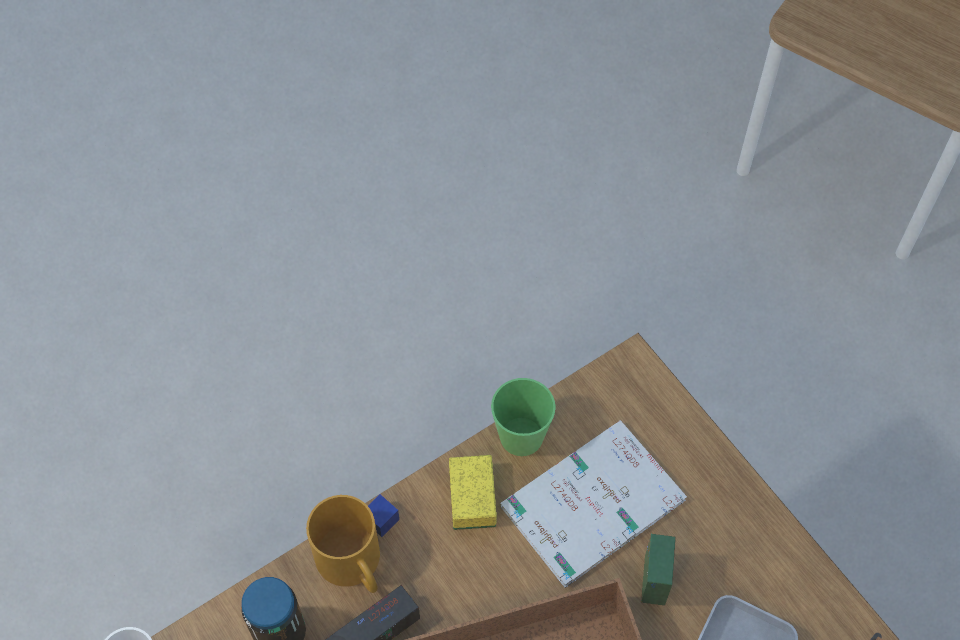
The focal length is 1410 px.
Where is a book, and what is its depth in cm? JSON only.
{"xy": [592, 503], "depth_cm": 191.1}
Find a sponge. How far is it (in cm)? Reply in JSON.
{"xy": [472, 492], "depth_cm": 188.9}
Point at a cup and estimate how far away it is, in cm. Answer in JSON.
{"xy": [522, 415], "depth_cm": 198.0}
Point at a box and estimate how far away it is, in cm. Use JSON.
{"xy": [658, 569], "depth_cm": 179.2}
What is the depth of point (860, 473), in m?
2.72
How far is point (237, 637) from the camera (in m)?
1.83
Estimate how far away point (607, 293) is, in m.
2.92
